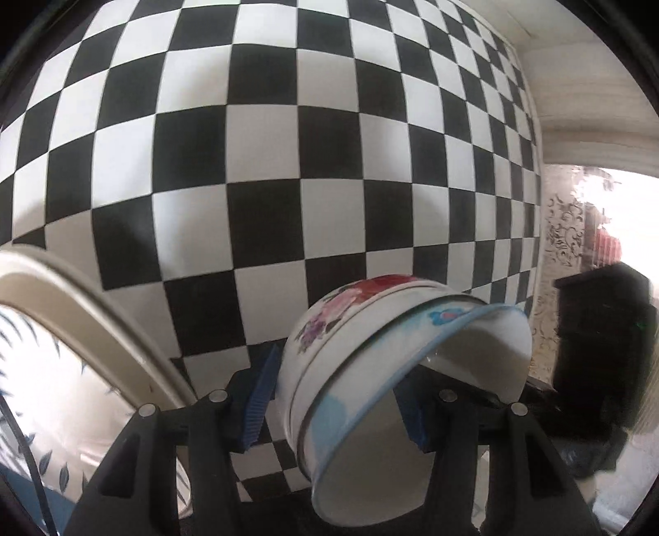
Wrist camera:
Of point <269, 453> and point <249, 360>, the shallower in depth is point <249, 360>.
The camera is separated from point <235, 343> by 13 centimetres.
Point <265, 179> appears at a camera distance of 12 centimetres.
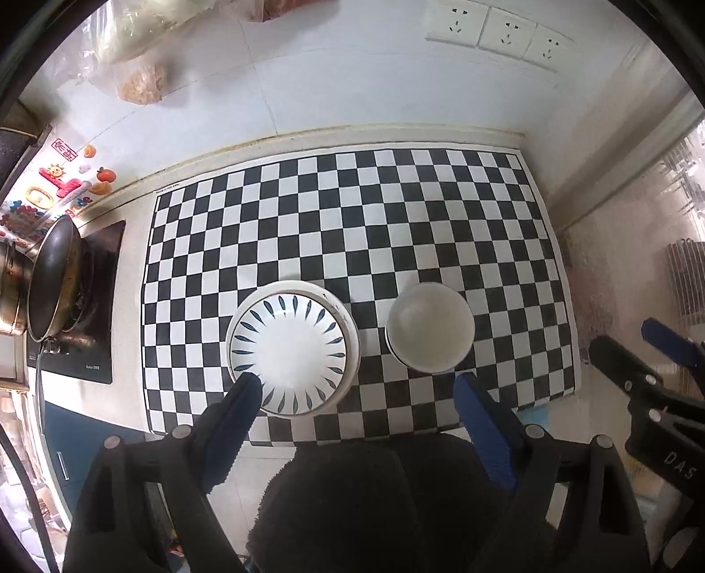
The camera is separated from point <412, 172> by 51 centimetres.
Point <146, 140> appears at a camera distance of 38 centimetres.
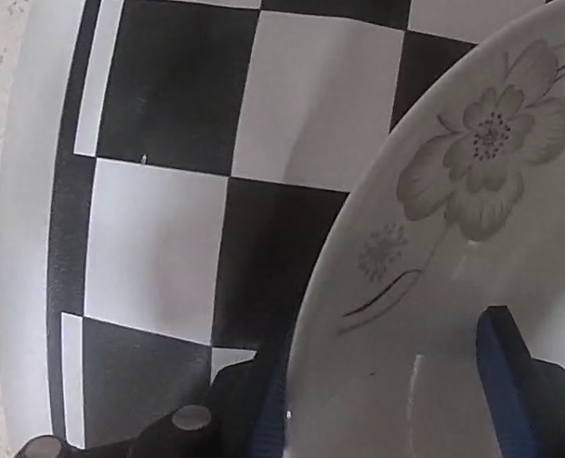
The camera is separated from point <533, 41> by 10 centimetres.
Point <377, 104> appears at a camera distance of 13 centimetres.
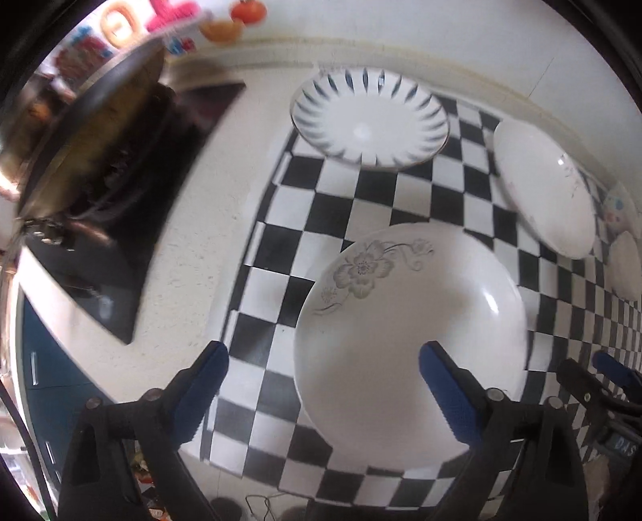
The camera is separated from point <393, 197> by 23 centimetres.
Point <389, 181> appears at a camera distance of 24 centimetres.
